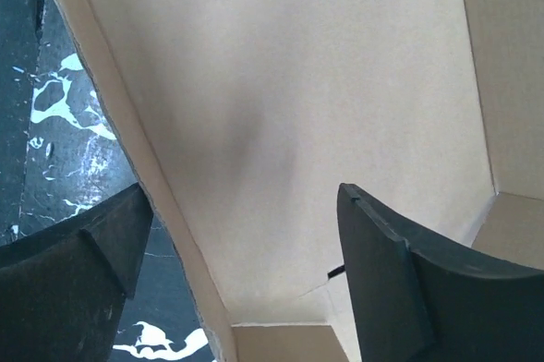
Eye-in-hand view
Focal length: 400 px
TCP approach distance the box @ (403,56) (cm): 9
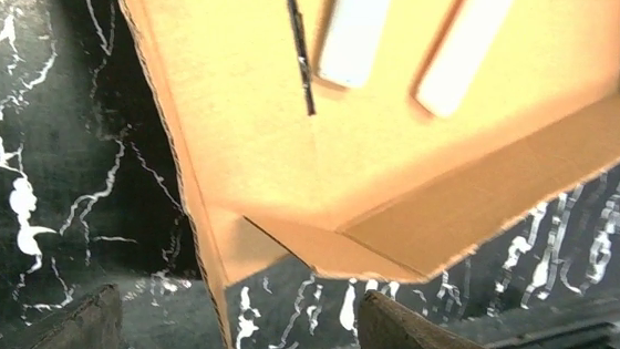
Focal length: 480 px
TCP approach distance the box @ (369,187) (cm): 10
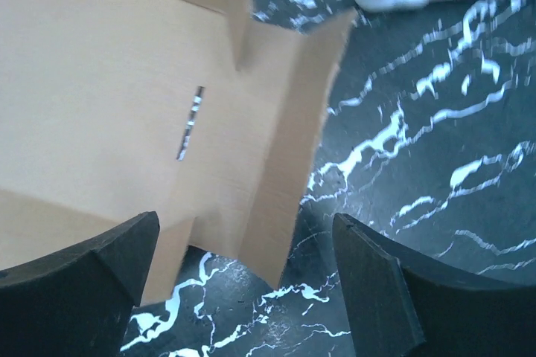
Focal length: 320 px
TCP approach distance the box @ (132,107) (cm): 13
